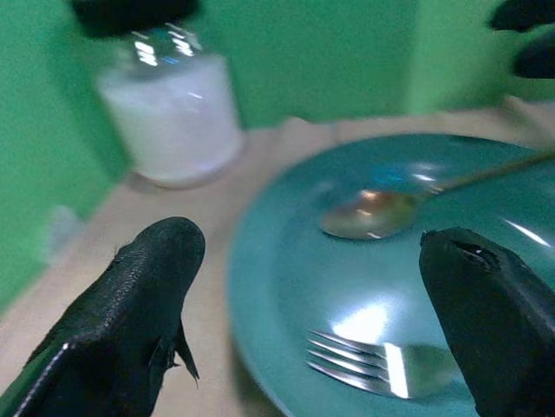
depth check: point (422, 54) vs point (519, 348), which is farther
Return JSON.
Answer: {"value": "point (422, 54)"}
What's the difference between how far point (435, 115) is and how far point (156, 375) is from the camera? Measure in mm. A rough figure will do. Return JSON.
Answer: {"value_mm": 277}
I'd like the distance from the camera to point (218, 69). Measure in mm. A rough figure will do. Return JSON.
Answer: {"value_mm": 293}
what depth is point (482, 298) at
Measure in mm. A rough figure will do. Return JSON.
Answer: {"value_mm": 72}
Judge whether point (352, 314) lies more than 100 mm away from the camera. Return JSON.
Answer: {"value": true}
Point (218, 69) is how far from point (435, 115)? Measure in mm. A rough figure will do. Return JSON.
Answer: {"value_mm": 216}
